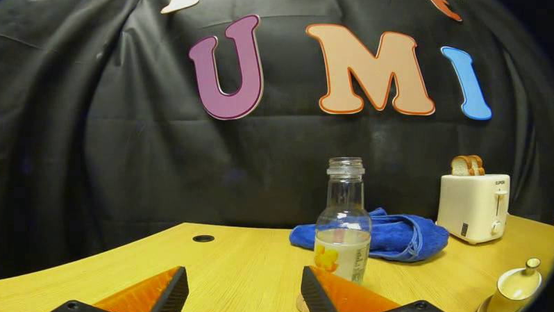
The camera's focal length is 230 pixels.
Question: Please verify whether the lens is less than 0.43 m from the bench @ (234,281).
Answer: Yep.

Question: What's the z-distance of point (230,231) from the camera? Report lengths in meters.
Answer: Roughly 0.532 m.

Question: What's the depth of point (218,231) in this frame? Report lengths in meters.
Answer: Roughly 0.529 m.

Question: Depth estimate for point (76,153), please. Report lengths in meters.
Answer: Roughly 0.505 m.

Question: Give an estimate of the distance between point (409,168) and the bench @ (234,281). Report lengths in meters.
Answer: Roughly 0.494 m.

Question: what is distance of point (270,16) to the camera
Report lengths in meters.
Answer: Roughly 0.558 m.

